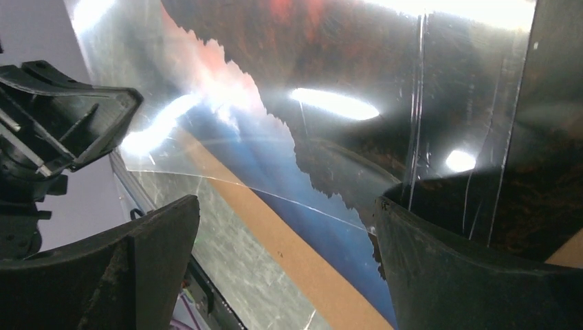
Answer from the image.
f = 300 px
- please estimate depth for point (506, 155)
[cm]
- Maybe 10.5 centimeters.
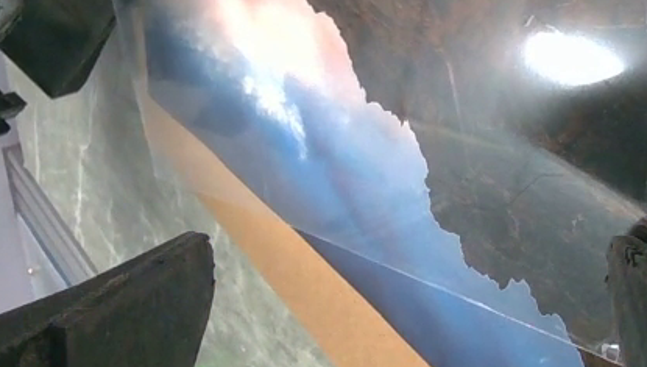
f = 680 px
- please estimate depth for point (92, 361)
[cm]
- Maybe 10.4 centimeters.
